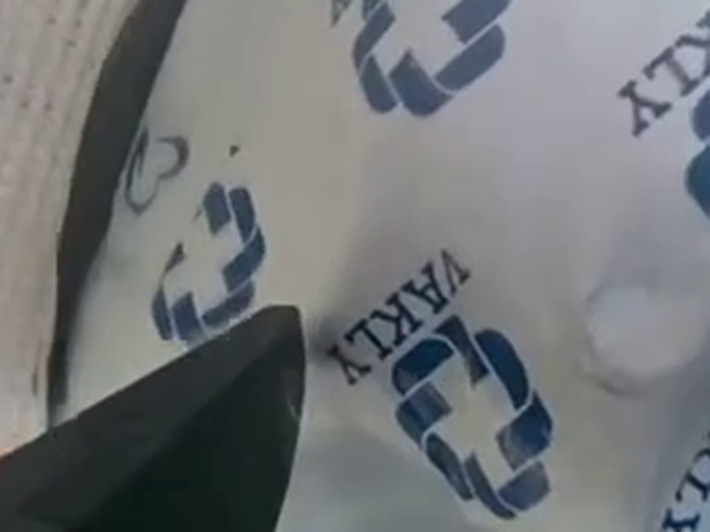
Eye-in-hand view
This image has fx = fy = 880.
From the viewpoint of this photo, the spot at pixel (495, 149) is 4.0 in away.
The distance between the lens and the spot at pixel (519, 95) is 3.9 in.
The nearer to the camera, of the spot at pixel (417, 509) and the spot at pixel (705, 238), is the spot at pixel (705, 238).
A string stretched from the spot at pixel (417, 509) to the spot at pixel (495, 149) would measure 1.8 in.
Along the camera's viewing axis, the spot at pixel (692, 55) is 3.4 in out.
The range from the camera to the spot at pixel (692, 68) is 3.4 in.
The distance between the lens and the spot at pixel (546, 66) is 3.8 in.
